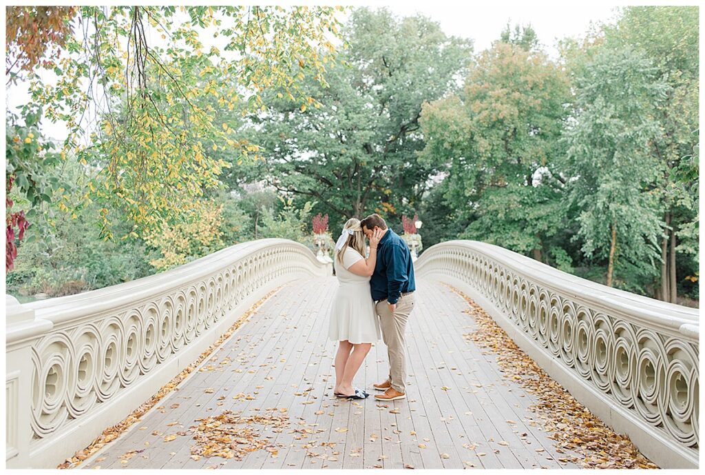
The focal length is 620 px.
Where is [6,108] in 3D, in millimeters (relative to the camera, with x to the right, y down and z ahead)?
(-3546, -1320, 6328)

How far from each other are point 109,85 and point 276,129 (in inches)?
923

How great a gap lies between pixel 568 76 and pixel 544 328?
24.9m

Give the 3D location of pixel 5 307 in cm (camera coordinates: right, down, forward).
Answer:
(-191, 38, 339)

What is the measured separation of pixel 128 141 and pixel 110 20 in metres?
1.67

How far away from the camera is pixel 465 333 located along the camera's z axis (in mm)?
8820

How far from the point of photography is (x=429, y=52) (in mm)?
36438

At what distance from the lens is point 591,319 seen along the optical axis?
5355mm

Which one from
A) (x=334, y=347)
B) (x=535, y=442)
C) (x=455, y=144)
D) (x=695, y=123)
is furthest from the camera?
(x=455, y=144)

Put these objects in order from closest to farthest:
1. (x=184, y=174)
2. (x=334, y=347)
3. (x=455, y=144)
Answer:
(x=334, y=347) < (x=184, y=174) < (x=455, y=144)

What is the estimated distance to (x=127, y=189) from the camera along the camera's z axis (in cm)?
863

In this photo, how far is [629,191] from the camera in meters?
24.0

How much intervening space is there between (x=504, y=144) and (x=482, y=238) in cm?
459

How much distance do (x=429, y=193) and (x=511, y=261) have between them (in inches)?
1122

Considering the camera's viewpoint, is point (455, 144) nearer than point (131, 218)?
No

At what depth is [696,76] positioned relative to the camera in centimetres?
2473

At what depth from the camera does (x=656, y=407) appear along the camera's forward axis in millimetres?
4141

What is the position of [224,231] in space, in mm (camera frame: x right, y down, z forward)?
(-5702, -277, 27562)

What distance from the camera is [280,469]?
156 inches

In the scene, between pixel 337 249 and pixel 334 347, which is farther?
pixel 334 347

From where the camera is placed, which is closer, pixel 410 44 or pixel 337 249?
pixel 337 249

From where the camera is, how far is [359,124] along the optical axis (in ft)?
105

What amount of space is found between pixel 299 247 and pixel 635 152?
563 inches
